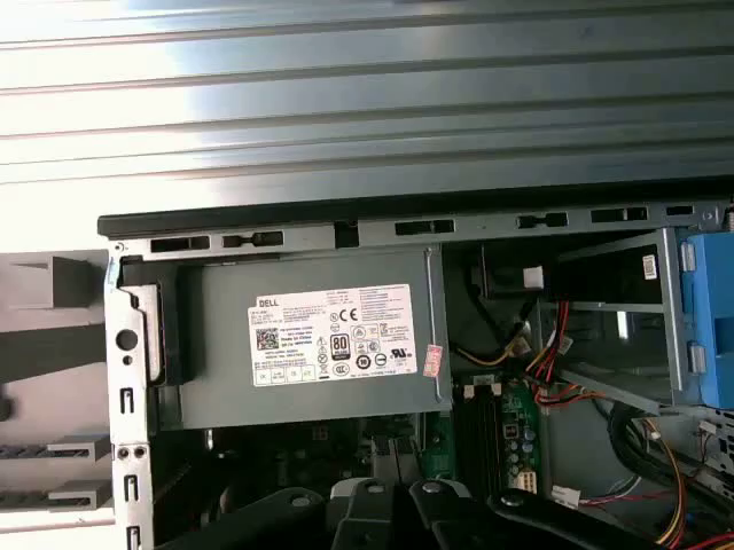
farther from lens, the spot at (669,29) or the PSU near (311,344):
the spot at (669,29)
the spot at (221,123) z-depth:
14.9 inches
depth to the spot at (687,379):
8.3 inches
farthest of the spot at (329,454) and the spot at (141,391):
the spot at (329,454)
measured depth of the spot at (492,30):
15.2 inches
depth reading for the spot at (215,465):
12.5 inches
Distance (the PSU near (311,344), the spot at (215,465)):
6.4 inches
